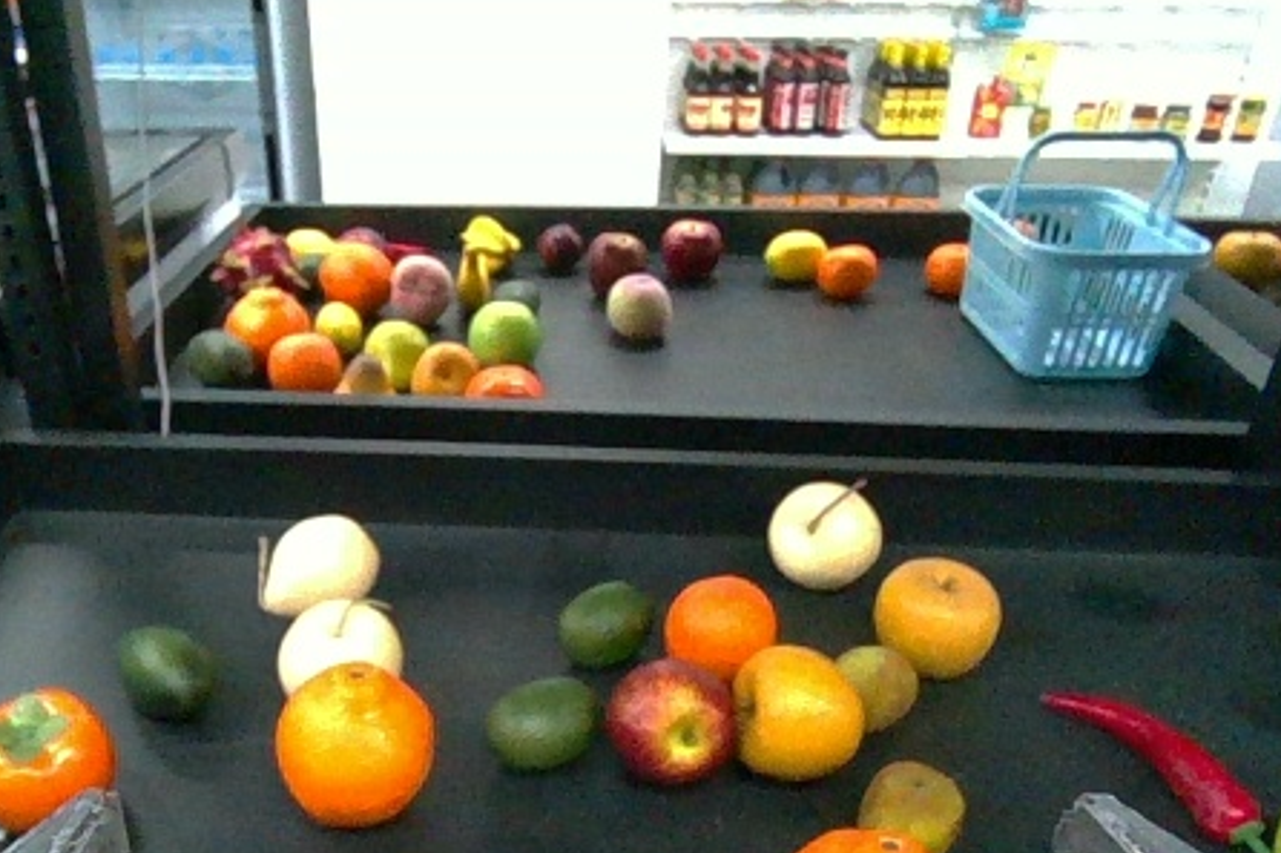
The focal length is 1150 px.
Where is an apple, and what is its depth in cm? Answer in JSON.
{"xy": [670, 719], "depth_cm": 71.1}
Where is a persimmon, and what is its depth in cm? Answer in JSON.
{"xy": [33, 753], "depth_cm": 67.8}
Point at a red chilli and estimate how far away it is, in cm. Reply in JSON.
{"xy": [1161, 759], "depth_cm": 73.3}
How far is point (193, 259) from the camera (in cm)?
156.6
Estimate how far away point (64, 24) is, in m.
0.90
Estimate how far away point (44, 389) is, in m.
1.03
